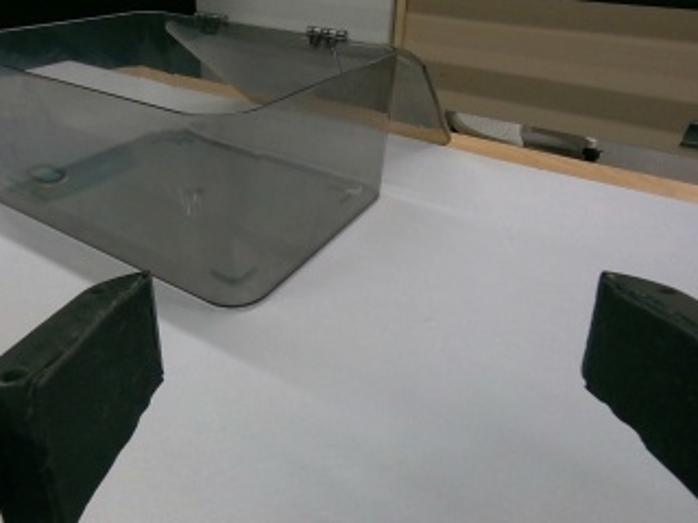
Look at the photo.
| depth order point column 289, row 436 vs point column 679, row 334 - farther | point column 289, row 436 |
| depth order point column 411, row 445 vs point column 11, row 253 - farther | point column 11, row 253 |
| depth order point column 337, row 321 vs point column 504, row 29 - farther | point column 504, row 29 |
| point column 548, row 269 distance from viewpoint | 27.7 centimeters |
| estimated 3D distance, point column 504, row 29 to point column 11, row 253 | 133.1 centimeters |
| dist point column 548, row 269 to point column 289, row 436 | 18.0 centimeters |
